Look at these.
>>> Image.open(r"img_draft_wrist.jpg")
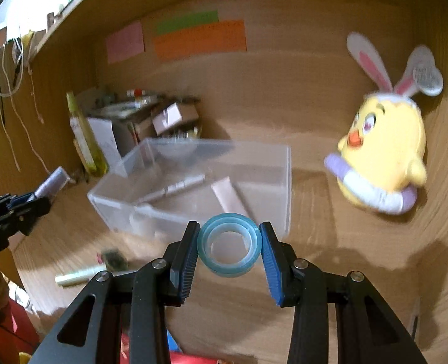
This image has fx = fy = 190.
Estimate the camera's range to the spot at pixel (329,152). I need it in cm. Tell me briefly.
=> Approximately 34.5cm.
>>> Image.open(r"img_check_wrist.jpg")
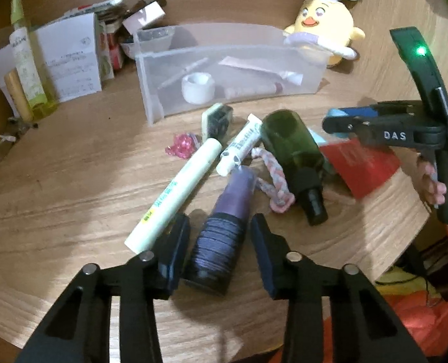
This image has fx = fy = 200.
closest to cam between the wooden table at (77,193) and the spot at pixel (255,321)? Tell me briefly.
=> The spot at pixel (255,321) is in front.
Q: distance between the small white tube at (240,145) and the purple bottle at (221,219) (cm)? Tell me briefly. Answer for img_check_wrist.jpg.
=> Roughly 6.4cm in a straight line.
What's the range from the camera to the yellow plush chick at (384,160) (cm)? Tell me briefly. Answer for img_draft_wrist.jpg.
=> About 17.1cm from the camera.
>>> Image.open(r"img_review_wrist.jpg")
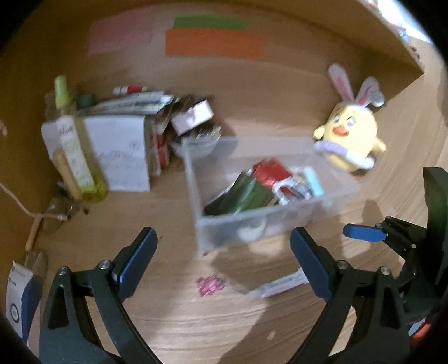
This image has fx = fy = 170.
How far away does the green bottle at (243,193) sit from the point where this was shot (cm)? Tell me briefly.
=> Somewhere near 17.9cm.
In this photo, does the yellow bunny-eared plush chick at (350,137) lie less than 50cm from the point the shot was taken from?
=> yep
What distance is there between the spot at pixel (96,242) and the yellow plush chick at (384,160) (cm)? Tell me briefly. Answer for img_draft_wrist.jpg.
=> 42.5cm or so.
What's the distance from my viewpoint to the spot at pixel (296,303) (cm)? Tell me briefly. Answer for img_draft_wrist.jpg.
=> 6.1cm or so.
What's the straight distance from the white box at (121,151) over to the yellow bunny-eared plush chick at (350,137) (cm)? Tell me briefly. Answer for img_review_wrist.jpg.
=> roughly 45.5cm
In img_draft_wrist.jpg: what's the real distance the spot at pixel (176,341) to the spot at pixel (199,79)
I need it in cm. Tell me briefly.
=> Roughly 43.0cm in a straight line.
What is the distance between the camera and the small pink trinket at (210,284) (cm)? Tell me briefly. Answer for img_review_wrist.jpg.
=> 17.2cm, roughly.
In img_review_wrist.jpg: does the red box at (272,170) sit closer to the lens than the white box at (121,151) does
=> nope
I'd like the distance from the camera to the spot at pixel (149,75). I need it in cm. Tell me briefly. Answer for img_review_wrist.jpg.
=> That's 28.1cm.
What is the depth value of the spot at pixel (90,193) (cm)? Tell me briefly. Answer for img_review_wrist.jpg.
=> 22.9cm, roughly.
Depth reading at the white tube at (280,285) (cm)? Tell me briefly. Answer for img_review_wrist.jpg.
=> About 15.7cm from the camera.
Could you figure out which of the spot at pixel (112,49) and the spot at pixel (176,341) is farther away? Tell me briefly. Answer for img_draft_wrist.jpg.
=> My answer is the spot at pixel (112,49).
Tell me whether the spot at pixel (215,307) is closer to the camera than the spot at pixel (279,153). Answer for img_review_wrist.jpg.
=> yep
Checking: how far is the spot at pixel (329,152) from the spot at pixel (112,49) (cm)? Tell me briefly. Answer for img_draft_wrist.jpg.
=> It comes to 59.2cm.
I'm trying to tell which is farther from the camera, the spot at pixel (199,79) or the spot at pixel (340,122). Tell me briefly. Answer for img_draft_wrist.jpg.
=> It would be the spot at pixel (199,79).
